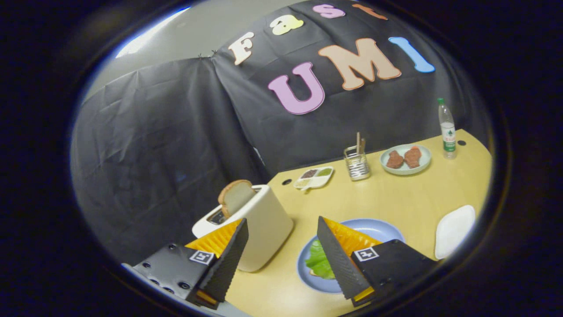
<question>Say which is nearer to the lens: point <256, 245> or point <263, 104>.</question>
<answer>Point <256, 245>.</answer>
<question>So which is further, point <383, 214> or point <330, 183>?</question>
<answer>Point <330, 183>.</answer>
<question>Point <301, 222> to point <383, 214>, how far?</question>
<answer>0.243 meters.</answer>
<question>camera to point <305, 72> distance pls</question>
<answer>0.678 meters.</answer>
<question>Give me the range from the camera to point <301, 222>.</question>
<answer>0.409 meters.</answer>
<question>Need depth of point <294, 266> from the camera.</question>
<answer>0.247 meters.</answer>
